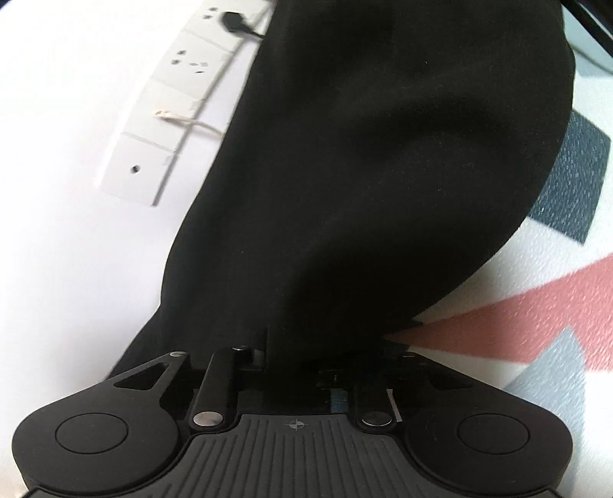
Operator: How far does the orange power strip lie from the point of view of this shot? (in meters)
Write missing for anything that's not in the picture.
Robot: missing
Operator: Where in the image can you see a white power strip? Write missing for anything that's not in the picture.
Robot: (180, 96)
